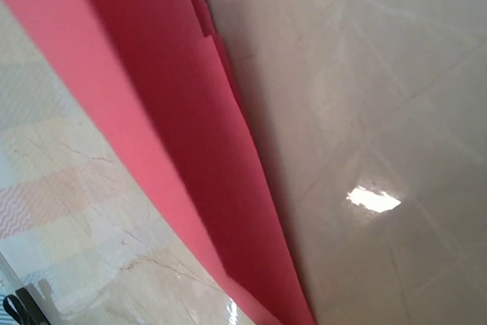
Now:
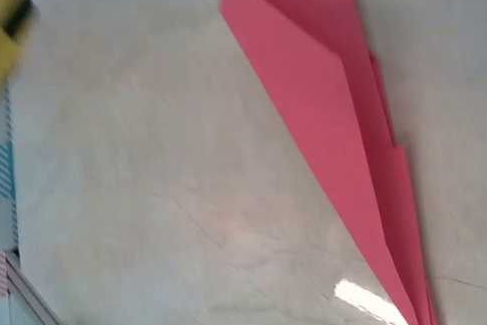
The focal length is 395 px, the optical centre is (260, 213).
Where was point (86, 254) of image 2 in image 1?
[8, 216]
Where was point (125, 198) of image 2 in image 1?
[3, 154]
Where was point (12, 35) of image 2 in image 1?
moved
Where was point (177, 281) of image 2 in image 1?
[73, 267]
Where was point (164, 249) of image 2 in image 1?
[50, 225]
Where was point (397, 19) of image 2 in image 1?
out of view
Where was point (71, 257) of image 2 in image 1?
[2, 217]
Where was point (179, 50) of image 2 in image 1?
out of view
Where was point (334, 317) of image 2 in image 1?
out of view
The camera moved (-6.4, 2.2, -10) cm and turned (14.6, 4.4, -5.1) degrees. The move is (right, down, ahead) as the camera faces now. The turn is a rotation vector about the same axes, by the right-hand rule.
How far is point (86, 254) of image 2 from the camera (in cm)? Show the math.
Match in image 1: (8, 216)
Lens distortion: small
Without the rotation = (8, 216) rotated by (-14.6, -4.4, 5.1) degrees = (-49, 296)
Parallax in x = -49 − 86 = -135 px
Pixels from centre = -49 − 260 = -309 px
Depth = (focal length × move right − pixels from centre × move ahead) ÷ parallax = (395 × (-6.4) − (-309) × (-10)) ÷ (-135) = (-2528 − 3090) ÷ (-135) = -5618 ÷ (-135) = 41.6 cm
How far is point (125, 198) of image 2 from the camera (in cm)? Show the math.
Match in image 1: (3, 154)
Lens distortion: small
Without the rotation = (3, 154) rotated by (-14.6, -4.4, 5.1) degrees = (-37, 230)
Parallax in x = -37 − 125 = -162 px
Pixels from centre = -37 − 260 = -297 px
Depth = (focal length × move right − pixels from centre × move ahead) ÷ parallax = (395 × (-6.4) − (-297) × (-10)) ÷ (-162) = (-2528 − 2970) ÷ (-162) = -5498 ÷ (-162) = 33.9 cm
